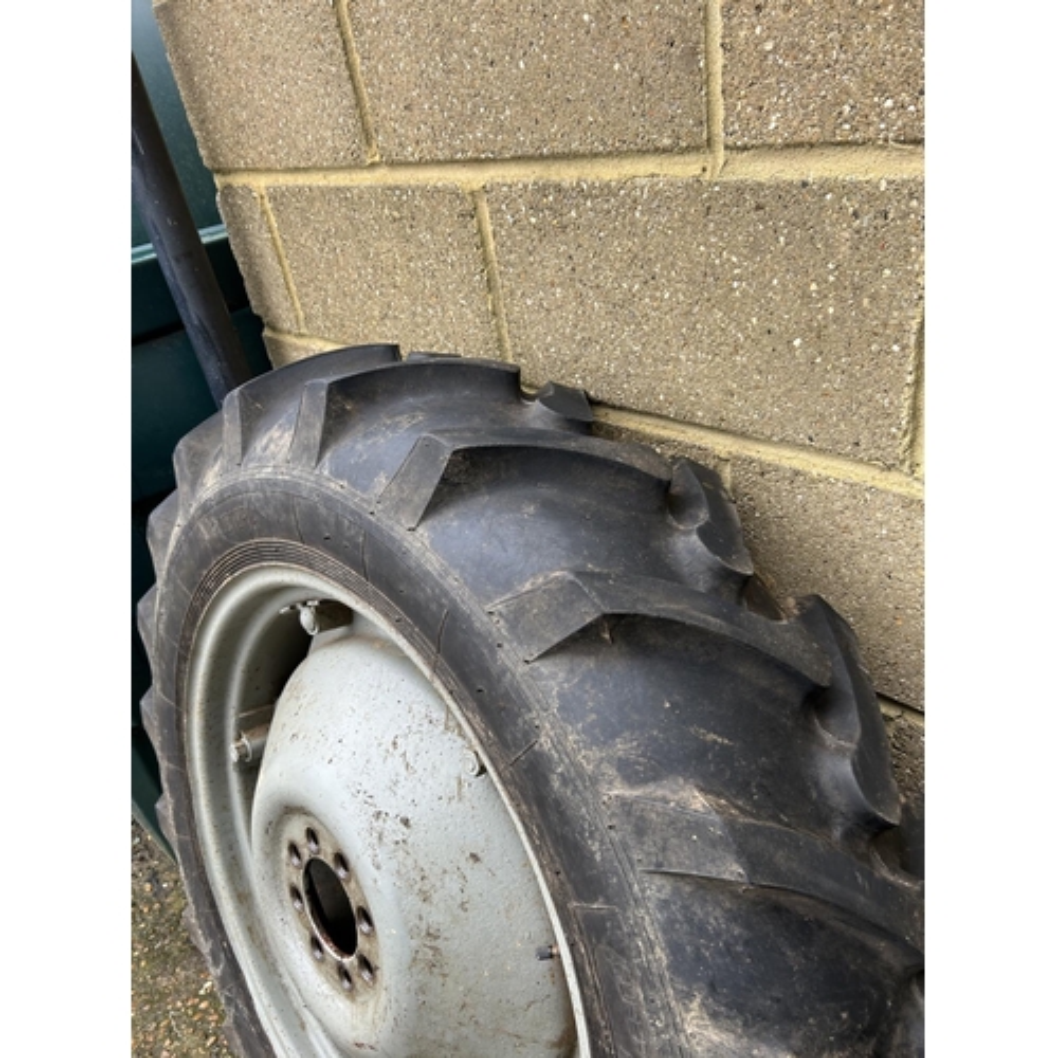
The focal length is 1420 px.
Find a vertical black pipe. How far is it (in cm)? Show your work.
Position in the image: (183, 250)
Opposite edges: (132, 64), (229, 390)
Apparent size = sqrt((229 - 132)^2 + (390 - 64)^2) = 340 px
Real size: about 48.3 cm
Distance from the camera = focal length * real size / apparent size = 1420 * 48.3 / 340 = 201.7 cm
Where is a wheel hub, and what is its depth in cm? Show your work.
Position in the image: (331, 910)
Opposite edges: (295, 822), (362, 999)
Apparent size = sqrt((362 - 295)^2 + (999 - 822)^2) = 189 px
Real size: about 22.4 cm
Distance from the camera = focal length * real size / apparent size = 1420 * 22.4 / 189 = 168.3 cm
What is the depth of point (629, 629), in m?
1.27
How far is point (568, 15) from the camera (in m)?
1.45
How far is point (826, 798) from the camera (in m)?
1.27
